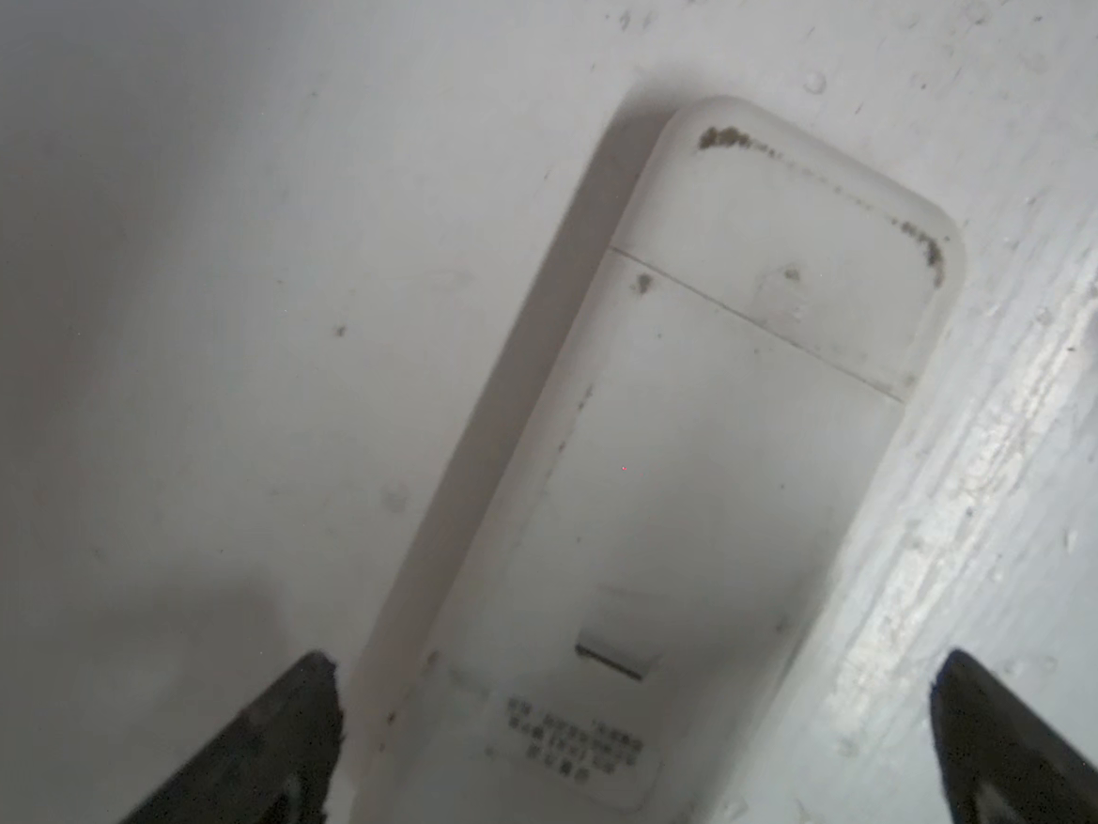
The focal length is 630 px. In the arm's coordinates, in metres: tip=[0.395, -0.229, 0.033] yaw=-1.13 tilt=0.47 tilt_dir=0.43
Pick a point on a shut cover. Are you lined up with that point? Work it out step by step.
Shut cover: pixel (706, 532)
Going straight down, the gripper lands at: (624, 656)
Error right in the image ≈ 0.013 m
Error up in the image ≈ 0.019 m
Image right, in the arm's axes = (cos(yaw), sin(yaw)) = (cos(-1.13), sin(-1.13)) = (0.427, -0.904)
Image up, in the arm's axes = (-sin(yaw), cos(yaw)) = (0.904, 0.427)
Move = error right × image right + error up × image up = 0.013 × (0.427, -0.904) + 0.019 × (0.904, 0.427) = (0.023, -0.004) m
New position = tip + move = (0.395, -0.229) + (0.023, -0.004) = (0.418, -0.233) m
Distance to move = √(0.023² + (-0.004)²) = 0.023 m
Lined up (within 0.02 m)? 0.023 ≥ 0.02, so no
